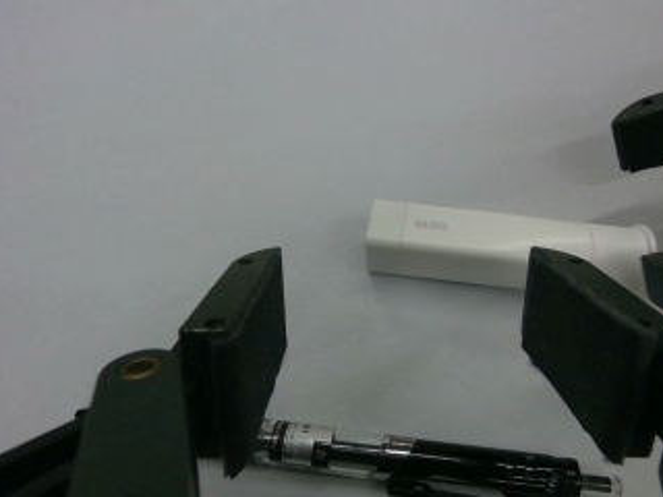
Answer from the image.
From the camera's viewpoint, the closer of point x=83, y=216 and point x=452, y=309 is point x=452, y=309.
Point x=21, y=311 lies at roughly 0.165 meters from the camera.
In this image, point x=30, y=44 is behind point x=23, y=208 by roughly 0.064 meters.
